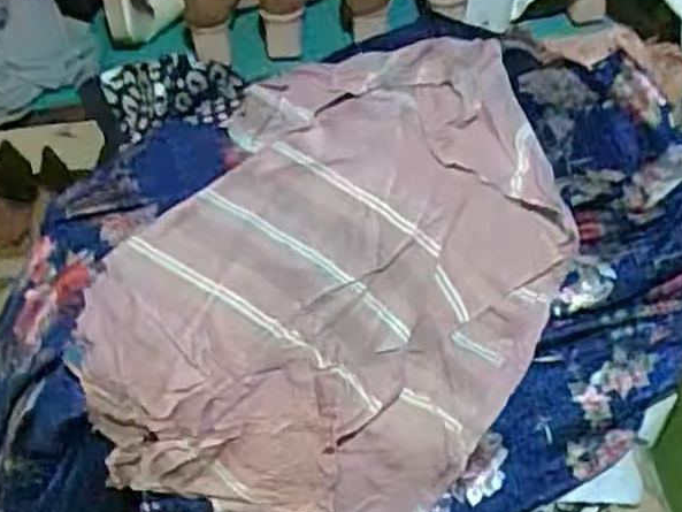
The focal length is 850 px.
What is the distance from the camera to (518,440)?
79.5 centimetres

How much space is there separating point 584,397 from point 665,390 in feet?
0.362

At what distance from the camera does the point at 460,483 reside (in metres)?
0.776

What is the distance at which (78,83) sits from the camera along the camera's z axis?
1.187 m

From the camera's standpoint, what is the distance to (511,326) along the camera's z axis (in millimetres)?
799

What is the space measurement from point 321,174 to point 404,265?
0.120 meters

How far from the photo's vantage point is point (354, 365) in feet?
2.517

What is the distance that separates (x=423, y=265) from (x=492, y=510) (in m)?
0.241

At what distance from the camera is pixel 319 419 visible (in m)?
0.735

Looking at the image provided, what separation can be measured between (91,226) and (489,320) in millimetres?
447

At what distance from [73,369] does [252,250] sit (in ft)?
0.671

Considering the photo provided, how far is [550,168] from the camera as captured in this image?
2.706ft

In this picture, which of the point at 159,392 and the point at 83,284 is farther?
the point at 83,284

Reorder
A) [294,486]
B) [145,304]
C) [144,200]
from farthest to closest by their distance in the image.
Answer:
[144,200]
[145,304]
[294,486]

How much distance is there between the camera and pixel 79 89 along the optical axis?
3.869 feet

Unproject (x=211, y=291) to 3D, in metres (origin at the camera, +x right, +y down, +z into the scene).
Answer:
(-0.121, 0.035, 0.797)

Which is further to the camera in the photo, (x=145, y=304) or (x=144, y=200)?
(x=144, y=200)

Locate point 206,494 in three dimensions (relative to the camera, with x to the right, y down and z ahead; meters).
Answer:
(-0.123, 0.218, 0.760)

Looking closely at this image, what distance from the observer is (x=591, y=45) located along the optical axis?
0.994 meters

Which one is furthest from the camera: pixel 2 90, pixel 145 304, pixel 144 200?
pixel 2 90

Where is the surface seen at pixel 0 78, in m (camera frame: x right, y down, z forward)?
(-0.448, -0.228, 1.178)

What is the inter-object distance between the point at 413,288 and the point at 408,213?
71 millimetres
